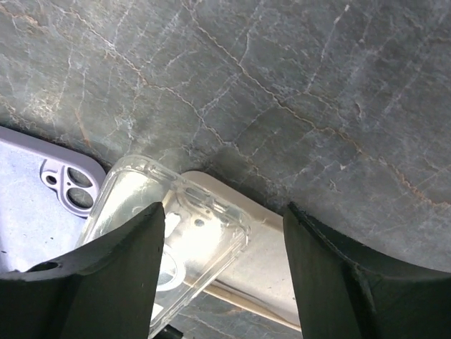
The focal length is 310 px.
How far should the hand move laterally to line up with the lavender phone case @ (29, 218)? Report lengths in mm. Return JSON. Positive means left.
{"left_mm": 125}
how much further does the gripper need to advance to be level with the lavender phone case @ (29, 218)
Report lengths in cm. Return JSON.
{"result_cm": 2.0}
